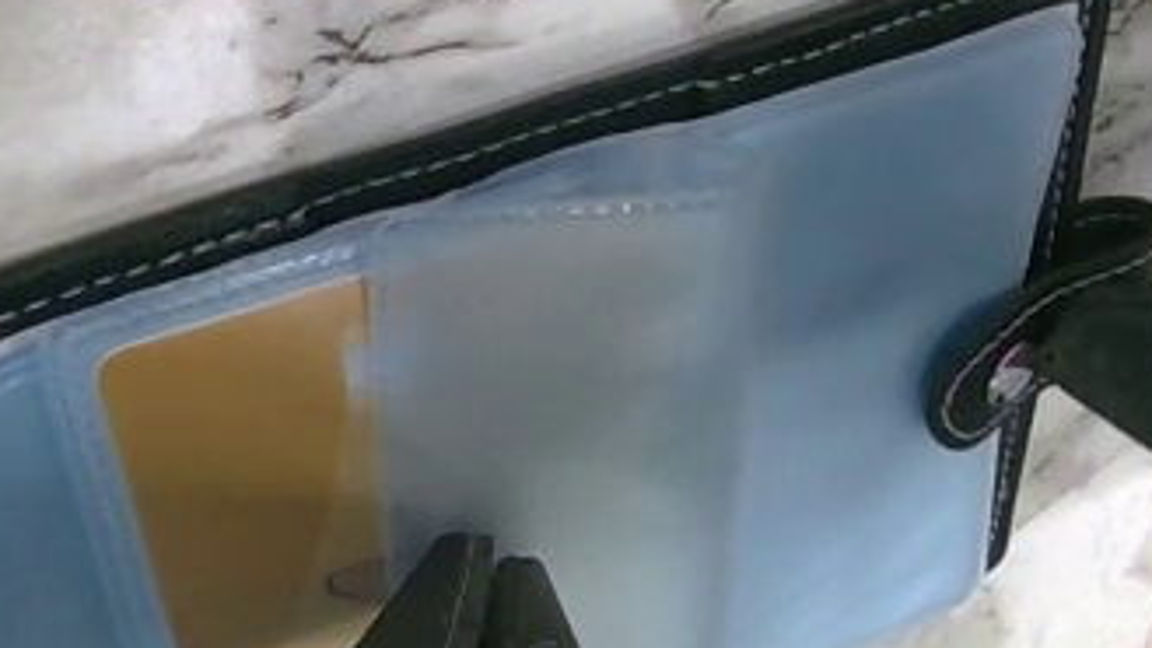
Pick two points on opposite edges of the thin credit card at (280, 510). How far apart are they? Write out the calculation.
Physical size: about 2.3 cm
Edges: (149, 550), (377, 482)
Size in the image = sqrt((377 - 149)^2 + (550 - 482)^2) = 238 px
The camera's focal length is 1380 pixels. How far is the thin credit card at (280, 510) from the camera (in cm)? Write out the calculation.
Distance = focal length * physical size / size in the image = 1380 * 2.3 / 238 = 13.3 cm
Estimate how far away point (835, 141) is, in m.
0.151
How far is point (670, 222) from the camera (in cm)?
14.1
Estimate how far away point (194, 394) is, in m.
0.127
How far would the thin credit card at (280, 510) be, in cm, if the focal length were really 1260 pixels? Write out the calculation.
Distance = focal length * physical size / size in the image = 1260 * 2.3 / 238 = 12.2 cm
